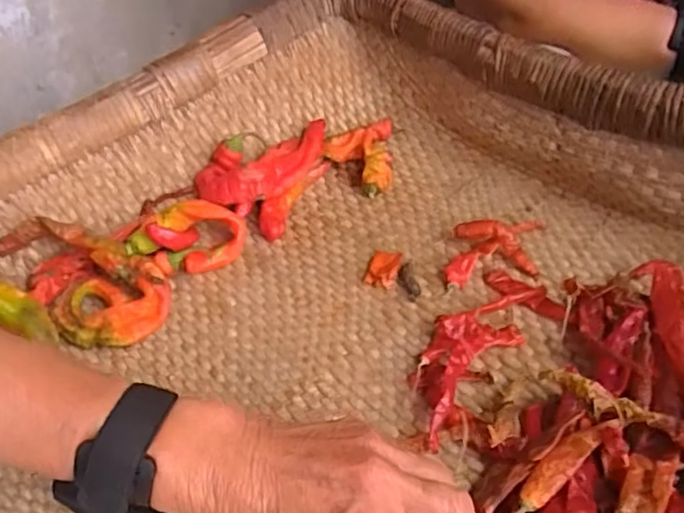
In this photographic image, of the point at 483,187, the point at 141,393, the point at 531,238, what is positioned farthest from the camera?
the point at 483,187

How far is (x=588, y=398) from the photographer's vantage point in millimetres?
363

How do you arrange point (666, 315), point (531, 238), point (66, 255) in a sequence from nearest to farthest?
point (666, 315) → point (66, 255) → point (531, 238)

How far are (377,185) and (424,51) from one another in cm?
14.5

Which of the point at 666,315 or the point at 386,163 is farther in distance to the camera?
the point at 386,163

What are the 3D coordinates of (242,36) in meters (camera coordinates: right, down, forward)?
(-0.091, -0.201, 0.559)

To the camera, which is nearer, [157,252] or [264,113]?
[157,252]

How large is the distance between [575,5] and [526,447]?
0.408 metres

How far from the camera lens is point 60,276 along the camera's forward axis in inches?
17.99

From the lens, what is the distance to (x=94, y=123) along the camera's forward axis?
493 mm

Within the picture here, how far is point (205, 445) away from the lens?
0.279m

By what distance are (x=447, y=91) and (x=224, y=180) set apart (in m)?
0.236

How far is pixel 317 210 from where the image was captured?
1.788 feet

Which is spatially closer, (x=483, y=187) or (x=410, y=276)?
(x=410, y=276)

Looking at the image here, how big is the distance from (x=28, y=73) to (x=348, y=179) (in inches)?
22.57

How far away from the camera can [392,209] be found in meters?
0.545

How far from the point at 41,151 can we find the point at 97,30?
573mm

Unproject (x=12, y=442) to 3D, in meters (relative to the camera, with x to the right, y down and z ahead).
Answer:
(-0.144, 0.081, 0.265)

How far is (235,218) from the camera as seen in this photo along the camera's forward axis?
1.606 ft

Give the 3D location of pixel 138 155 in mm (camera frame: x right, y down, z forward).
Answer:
(-174, -86, 520)

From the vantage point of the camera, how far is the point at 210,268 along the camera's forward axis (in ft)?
1.601

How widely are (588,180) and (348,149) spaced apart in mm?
209

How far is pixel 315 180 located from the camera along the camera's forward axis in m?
0.569
